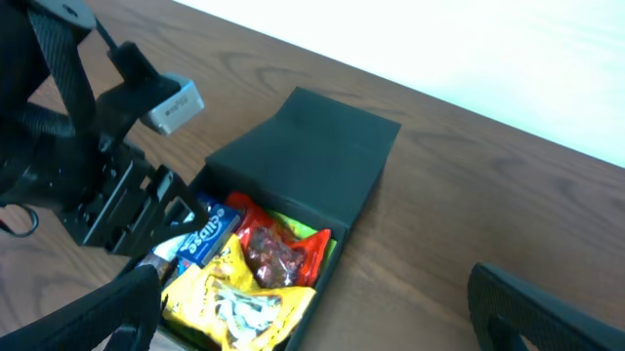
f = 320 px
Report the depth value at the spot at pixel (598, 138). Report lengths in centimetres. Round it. 50 cm
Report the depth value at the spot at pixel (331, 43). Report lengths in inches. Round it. 25 in
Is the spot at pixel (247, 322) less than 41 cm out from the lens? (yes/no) yes
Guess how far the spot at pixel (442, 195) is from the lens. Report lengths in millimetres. 464 mm
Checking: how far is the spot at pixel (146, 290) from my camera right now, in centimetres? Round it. 9 cm
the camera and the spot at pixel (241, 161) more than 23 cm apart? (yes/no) yes
